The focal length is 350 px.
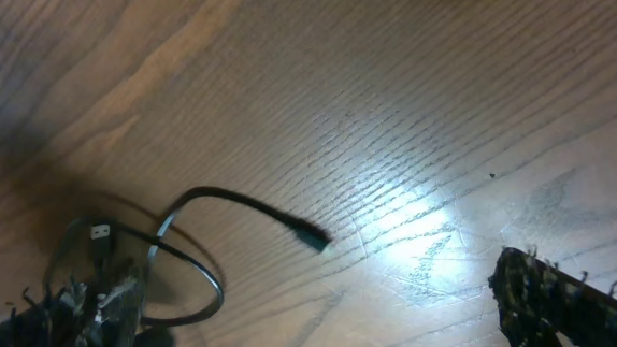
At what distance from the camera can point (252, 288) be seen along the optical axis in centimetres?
26.5

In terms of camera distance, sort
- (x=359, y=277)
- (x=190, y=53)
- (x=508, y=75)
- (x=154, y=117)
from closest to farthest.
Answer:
(x=508, y=75) → (x=190, y=53) → (x=154, y=117) → (x=359, y=277)

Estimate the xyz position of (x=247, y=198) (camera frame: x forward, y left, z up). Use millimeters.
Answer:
(234, 40, -16)

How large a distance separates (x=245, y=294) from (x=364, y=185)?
0.428 feet

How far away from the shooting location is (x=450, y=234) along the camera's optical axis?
21.9cm

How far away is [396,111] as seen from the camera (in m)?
0.19

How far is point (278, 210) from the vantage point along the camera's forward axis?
0.23 metres

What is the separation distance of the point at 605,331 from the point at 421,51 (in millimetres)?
151

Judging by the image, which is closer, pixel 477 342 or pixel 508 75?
pixel 508 75

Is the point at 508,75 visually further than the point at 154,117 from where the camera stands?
No

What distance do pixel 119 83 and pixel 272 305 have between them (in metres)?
0.19

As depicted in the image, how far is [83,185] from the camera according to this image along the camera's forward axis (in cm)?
25.4

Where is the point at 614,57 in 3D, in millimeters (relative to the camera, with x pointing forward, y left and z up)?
(166, -149, 56)

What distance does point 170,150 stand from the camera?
0.23 meters

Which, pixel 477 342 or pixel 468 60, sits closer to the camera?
pixel 468 60

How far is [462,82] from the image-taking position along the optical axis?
18.2 cm

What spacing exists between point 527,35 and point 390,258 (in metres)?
0.15

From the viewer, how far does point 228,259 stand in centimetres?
25.8

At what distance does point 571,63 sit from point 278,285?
22.4cm

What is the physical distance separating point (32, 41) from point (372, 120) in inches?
8.54

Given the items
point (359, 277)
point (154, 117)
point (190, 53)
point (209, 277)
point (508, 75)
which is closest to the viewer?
point (508, 75)

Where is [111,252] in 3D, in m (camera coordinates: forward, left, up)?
(0.276, 0.156, -0.063)

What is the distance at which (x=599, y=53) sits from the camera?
0.546ft
